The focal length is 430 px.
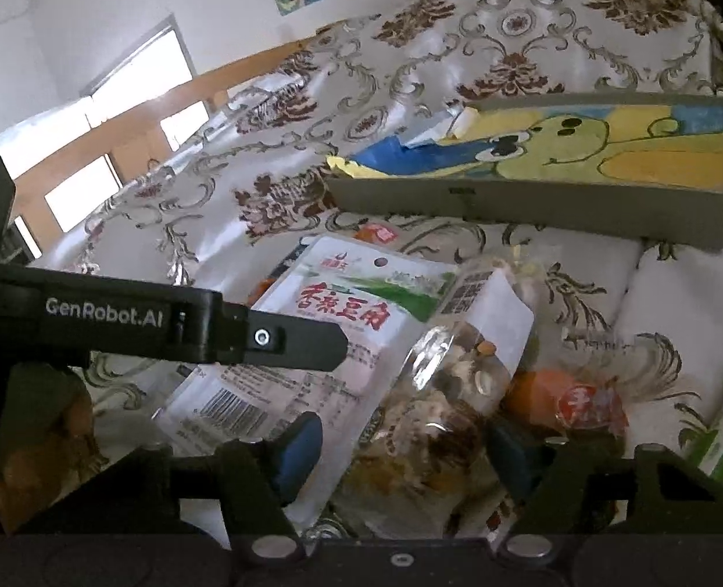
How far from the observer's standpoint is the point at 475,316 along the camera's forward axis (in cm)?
14.7

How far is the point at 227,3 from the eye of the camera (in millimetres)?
1230

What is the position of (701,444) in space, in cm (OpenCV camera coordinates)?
(12.4, 5.5, 11.6)

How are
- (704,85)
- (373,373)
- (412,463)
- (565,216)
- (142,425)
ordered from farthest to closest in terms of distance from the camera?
(704,85), (565,216), (142,425), (373,373), (412,463)

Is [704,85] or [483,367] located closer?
[483,367]

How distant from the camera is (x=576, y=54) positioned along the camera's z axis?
1.637 ft

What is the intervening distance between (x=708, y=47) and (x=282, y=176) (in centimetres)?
61.4

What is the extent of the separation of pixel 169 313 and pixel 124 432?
0.158 meters

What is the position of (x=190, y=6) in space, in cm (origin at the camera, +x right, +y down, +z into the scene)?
(-66.6, -107.9, 128.2)

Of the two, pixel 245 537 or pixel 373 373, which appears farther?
pixel 373 373

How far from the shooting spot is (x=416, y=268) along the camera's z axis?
236mm

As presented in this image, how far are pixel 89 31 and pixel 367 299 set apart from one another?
2.253 m

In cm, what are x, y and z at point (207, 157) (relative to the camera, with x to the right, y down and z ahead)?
(-21.2, -18.5, 54.8)

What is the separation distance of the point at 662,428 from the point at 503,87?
1.752 ft

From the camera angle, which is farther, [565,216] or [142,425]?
[565,216]

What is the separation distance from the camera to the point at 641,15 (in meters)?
0.460

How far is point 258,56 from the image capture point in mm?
894

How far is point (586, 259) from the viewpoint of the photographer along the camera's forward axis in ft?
0.778

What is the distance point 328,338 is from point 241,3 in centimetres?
152.5

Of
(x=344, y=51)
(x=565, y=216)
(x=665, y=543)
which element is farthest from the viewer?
(x=344, y=51)

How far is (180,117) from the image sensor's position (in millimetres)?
766

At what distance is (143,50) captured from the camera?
1.491m

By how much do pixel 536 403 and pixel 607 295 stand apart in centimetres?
10.3
